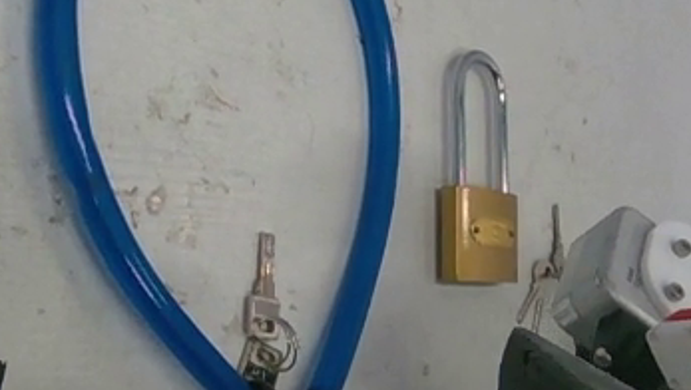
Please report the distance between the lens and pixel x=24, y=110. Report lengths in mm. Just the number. 255
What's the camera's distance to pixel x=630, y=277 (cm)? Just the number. 25.2
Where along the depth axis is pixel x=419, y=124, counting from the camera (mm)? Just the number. 413
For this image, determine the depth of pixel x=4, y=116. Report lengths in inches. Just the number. 9.8
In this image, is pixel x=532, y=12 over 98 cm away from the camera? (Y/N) N
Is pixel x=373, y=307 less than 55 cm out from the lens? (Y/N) Y
